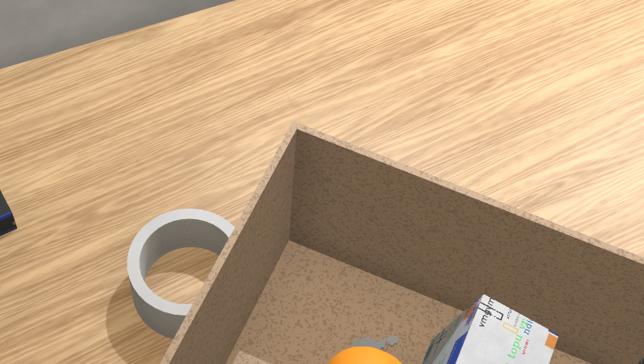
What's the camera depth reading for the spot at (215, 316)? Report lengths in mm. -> approximately 821 millimetres
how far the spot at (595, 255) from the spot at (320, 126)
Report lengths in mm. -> approximately 321 millimetres
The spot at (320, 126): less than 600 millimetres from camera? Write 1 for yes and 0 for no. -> 0
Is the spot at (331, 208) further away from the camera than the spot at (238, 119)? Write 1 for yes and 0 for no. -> 0
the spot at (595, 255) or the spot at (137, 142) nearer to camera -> the spot at (595, 255)
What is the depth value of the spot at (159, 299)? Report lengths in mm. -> approximately 900 millimetres
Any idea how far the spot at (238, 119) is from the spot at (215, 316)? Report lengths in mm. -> approximately 275 millimetres
